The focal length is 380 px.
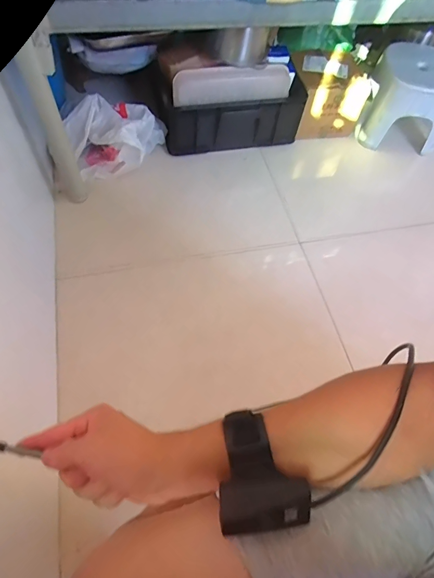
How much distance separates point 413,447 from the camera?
0.984ft

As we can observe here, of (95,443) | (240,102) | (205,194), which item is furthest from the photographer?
(205,194)

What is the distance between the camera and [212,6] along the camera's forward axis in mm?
670

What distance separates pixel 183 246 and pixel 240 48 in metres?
0.529

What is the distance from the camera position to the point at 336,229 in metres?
1.283

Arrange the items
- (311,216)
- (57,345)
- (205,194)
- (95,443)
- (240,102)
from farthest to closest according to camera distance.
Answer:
(311,216), (205,194), (240,102), (57,345), (95,443)

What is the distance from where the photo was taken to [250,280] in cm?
90.6

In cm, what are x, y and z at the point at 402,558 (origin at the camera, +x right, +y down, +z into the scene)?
(15.1, 21.9, 30.5)

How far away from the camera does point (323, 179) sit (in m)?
1.245

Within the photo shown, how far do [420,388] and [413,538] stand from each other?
123 millimetres

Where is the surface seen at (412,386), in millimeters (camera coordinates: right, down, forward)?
(166, 83, 319)

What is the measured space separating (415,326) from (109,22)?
0.903 metres

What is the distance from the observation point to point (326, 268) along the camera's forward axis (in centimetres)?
94.7

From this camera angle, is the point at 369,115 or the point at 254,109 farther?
the point at 369,115

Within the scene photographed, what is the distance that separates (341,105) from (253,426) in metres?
1.040

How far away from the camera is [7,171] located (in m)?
0.826

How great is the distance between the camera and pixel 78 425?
1.131 feet

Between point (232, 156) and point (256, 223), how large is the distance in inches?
7.97

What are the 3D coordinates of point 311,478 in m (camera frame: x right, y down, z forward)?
(0.078, 0.156, 0.309)

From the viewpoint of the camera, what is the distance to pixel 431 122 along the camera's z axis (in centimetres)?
110.6

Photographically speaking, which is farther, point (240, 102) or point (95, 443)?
point (240, 102)

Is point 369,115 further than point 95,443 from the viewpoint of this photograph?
Yes

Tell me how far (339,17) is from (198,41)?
372 mm
